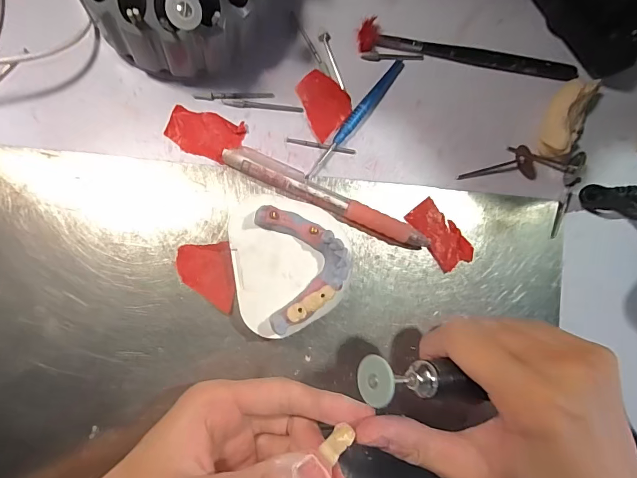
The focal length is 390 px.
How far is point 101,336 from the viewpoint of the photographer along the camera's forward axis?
0.211 meters

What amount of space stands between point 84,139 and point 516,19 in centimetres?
28.5

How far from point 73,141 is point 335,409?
0.208 m

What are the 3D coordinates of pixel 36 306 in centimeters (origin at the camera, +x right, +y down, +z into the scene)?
(-15.7, 3.8, 20.6)

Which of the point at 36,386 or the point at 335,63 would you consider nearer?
the point at 36,386

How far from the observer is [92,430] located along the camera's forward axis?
20.5 centimetres

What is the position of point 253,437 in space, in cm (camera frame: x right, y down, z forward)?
(-3.4, 10.4, 19.6)

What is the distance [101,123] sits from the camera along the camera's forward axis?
0.737 feet

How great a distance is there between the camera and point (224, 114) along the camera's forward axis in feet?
0.775

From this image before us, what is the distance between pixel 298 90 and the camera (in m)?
0.247

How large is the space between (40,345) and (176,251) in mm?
90

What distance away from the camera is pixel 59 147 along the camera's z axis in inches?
8.69

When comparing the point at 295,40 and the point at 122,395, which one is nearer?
the point at 122,395

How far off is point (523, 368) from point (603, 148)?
199 millimetres

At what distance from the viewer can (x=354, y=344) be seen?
238 millimetres

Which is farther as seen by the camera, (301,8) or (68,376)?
(301,8)

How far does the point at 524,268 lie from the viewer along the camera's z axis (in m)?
0.267

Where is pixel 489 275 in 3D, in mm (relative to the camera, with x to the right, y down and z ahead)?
(111, 25, 260)

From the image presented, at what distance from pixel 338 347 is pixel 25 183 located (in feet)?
0.668

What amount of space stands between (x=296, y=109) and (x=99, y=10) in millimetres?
113

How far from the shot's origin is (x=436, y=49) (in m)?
0.264
